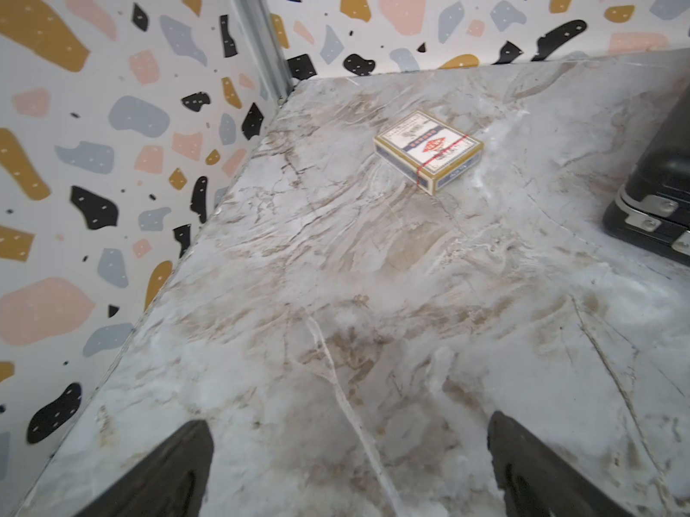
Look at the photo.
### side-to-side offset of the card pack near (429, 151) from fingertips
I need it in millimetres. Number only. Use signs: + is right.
73

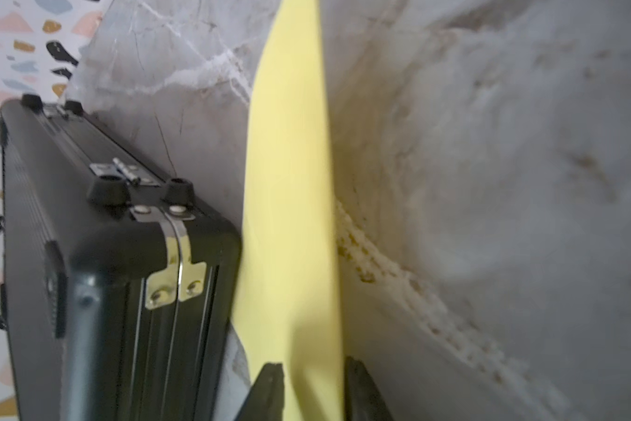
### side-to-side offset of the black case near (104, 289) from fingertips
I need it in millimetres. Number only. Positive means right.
-68

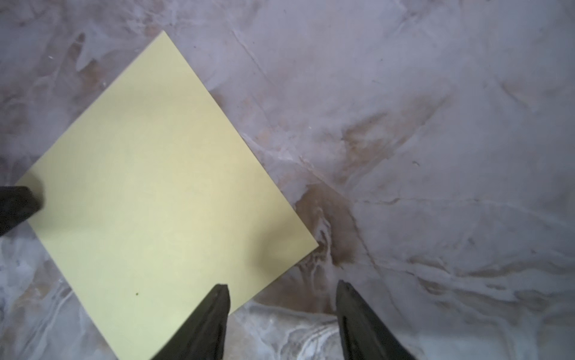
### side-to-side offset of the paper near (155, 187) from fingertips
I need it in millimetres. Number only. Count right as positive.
-78

